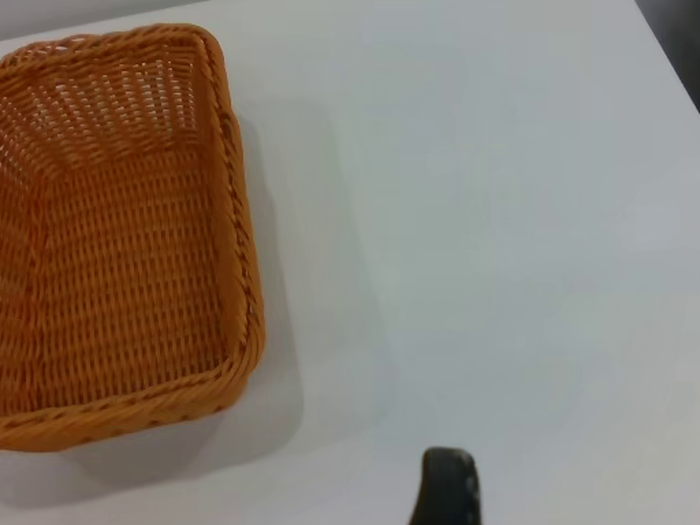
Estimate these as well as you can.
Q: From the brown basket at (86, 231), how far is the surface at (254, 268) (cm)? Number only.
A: 17.8
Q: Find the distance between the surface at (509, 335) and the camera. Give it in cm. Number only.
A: 52.4
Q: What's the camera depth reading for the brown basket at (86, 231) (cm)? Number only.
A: 60.5
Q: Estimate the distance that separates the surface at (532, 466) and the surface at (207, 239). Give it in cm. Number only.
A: 27.0
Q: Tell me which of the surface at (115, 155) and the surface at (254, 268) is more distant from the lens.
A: surface at (115, 155)
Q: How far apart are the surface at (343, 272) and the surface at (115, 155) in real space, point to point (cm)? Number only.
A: 21.1
